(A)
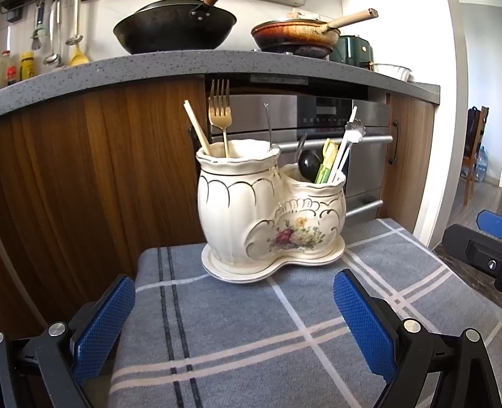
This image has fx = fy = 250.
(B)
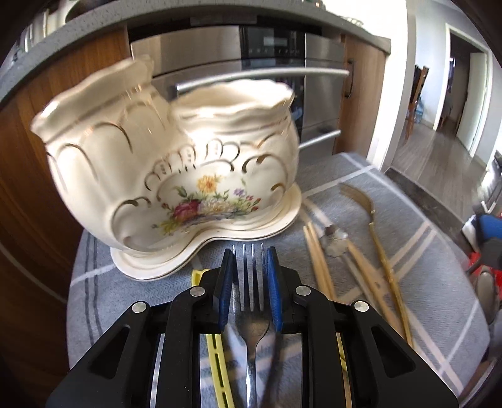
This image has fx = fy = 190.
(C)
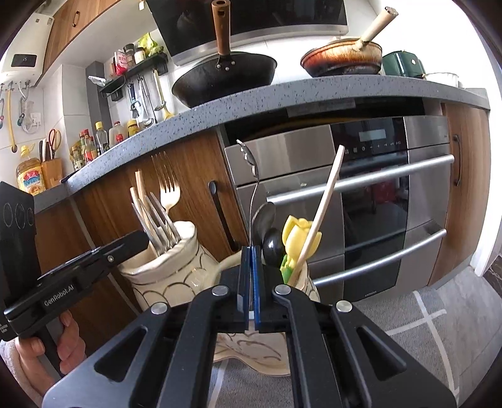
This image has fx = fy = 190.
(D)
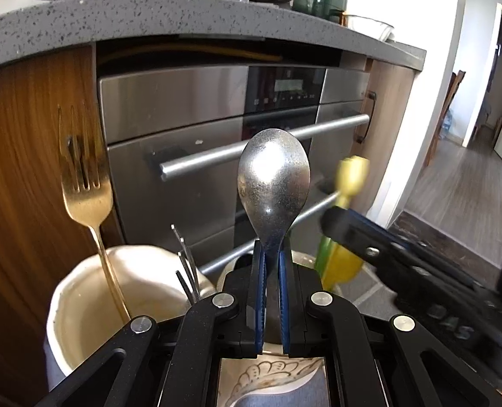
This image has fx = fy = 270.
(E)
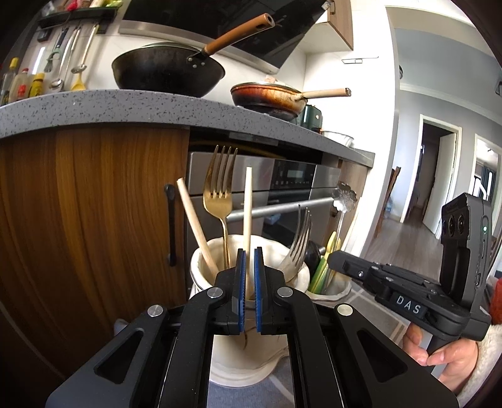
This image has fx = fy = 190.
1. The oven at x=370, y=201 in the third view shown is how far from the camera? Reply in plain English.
Roughly 0.354 m from the viewpoint.
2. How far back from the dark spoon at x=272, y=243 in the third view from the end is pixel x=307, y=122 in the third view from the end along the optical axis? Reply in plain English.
Around 0.232 m deeper.
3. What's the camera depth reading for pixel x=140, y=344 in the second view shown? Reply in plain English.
About 0.047 m.
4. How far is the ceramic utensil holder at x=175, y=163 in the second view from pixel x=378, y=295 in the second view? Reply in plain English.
Best guess: 0.174 m.
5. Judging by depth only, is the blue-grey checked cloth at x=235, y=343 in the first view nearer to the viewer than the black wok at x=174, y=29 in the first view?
Yes.
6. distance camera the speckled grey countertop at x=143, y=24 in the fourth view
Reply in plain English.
Depth: 0.188 m.
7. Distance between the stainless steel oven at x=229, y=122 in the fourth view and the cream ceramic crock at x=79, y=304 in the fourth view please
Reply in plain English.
Somewhere around 0.311 m.
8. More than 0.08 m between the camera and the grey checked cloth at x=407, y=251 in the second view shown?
Yes.
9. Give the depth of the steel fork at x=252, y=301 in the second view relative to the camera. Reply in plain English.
Depth: 0.129 m.
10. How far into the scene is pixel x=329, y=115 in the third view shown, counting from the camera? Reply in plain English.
Roughly 0.404 m.
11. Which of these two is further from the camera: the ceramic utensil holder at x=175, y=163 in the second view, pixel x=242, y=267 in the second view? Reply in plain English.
Pixel x=242, y=267 in the second view, I'd say.
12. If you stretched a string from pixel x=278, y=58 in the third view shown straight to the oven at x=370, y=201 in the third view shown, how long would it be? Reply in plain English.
Just about 0.788 m.
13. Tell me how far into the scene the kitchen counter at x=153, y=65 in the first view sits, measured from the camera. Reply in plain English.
About 0.331 m.
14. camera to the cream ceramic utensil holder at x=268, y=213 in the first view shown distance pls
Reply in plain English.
The depth is 0.240 m.
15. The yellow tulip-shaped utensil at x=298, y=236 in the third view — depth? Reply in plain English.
The camera is 0.128 m from the yellow tulip-shaped utensil at x=298, y=236 in the third view.
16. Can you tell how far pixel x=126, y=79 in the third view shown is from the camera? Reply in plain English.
Depth: 0.684 m.
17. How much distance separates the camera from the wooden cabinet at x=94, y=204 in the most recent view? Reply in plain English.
0.212 m.
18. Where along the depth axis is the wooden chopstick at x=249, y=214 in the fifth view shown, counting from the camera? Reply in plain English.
Its depth is about 0.151 m.
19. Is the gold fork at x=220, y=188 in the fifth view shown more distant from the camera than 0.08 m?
Yes.
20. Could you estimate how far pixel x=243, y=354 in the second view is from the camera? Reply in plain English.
Estimated at 0.104 m.
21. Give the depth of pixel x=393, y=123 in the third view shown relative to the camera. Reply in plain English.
0.294 m, roughly.
